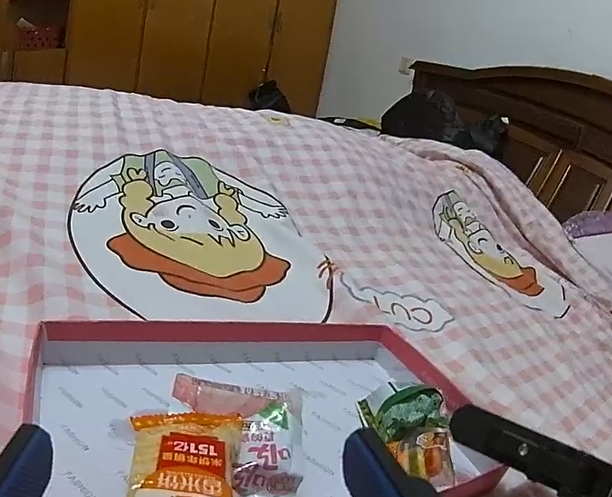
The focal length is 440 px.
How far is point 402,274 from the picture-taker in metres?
0.551

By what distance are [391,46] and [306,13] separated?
706 mm

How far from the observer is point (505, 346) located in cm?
47.1

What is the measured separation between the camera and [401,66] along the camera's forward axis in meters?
2.228

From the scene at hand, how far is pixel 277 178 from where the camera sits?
640 mm

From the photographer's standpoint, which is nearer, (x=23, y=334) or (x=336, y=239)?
(x=23, y=334)

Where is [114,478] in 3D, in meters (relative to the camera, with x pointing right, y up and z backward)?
(-0.093, -0.116, -0.183)

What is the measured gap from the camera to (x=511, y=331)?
1.676 feet

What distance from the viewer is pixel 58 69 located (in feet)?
7.148

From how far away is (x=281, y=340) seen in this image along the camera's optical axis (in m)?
0.331

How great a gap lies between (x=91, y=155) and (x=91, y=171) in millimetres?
36

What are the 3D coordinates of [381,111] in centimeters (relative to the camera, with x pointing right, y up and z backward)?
(45.3, 77.1, -239.1)

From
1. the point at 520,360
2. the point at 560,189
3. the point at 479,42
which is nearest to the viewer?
the point at 520,360

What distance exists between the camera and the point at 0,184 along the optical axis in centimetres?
38.4

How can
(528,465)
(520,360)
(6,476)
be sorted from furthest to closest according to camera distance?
1. (520,360)
2. (528,465)
3. (6,476)

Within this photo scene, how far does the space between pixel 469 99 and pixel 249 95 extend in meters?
1.448

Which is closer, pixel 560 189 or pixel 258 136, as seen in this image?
pixel 258 136

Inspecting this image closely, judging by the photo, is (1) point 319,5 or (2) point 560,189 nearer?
(2) point 560,189

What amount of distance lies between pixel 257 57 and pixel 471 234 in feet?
7.345

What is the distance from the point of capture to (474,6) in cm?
174.3

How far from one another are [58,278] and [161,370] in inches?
4.86

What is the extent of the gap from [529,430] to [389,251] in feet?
1.467

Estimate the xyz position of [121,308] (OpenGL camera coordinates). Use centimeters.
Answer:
(-14.4, -4.6, -32.1)
